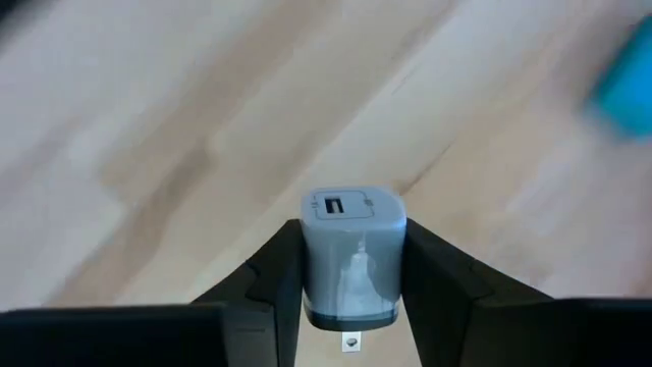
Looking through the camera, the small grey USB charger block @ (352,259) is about 9 centimeters away.
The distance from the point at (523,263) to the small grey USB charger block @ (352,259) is 14 centimeters.
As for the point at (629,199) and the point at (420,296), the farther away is the point at (629,199).
